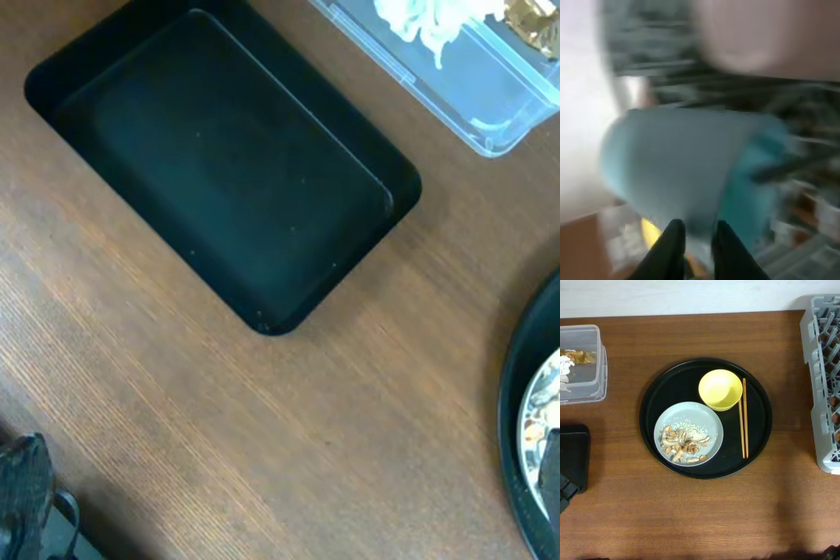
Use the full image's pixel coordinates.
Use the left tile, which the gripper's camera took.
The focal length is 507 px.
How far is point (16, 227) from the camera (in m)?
0.377
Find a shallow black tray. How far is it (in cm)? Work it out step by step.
Position in the image: (223, 171)
Endpoints: (144, 219), (304, 58)
Apparent size = sqrt((304 - 144)^2 + (219 - 58)^2) = 227 px
Actual size: about 19.2 cm
Depth = focal length * actual size / apparent size = 507 * 19.2 / 227 = 42.9 cm
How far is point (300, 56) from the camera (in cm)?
42.8
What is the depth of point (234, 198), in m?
0.413
